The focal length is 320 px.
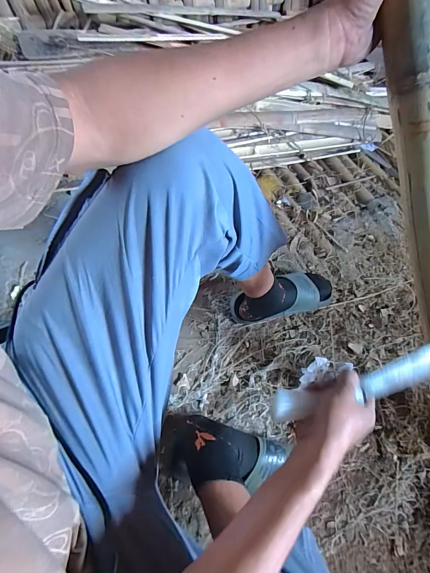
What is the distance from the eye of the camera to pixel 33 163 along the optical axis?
29.7 cm

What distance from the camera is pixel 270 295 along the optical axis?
77.1cm

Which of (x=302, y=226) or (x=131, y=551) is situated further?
(x=302, y=226)

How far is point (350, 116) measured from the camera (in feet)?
3.681

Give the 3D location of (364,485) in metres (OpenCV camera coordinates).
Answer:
(0.306, 0.398, 0.611)

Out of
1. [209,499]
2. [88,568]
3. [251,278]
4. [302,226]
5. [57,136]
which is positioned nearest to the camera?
[57,136]

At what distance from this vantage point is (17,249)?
98.3 centimetres

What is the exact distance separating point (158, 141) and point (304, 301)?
59.3cm

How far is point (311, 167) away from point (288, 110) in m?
0.213

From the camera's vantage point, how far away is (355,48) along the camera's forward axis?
31.3 cm

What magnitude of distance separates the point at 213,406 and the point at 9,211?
1.836 feet

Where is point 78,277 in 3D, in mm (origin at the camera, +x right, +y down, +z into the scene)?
(-152, -13, 398)

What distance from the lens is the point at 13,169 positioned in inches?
11.24

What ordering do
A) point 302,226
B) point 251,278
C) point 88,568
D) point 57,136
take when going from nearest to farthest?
point 57,136, point 88,568, point 251,278, point 302,226

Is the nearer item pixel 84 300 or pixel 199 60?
pixel 199 60

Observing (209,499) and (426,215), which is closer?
(426,215)

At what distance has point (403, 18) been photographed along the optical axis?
11.29 inches

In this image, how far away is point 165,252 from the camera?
368mm

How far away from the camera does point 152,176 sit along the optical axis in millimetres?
353

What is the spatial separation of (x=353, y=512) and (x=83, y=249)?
0.667 m

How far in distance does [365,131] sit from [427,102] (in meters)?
0.979

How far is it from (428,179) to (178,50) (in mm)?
313

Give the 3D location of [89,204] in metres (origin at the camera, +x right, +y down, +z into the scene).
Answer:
(-0.144, -0.100, 0.403)
